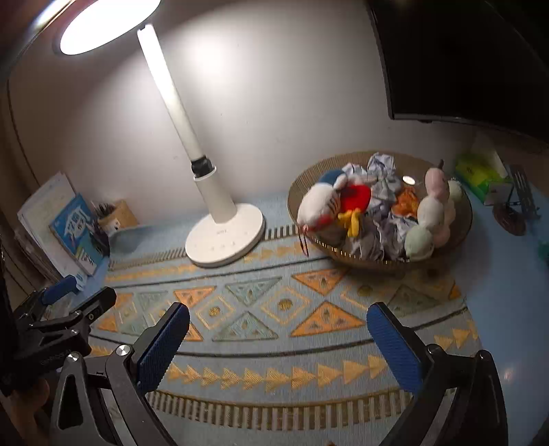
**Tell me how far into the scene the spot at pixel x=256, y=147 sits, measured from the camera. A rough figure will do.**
About 39 centimeters.

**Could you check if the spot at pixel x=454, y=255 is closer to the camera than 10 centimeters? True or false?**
False.

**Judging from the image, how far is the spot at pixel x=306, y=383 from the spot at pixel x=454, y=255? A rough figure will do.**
About 25 centimeters.

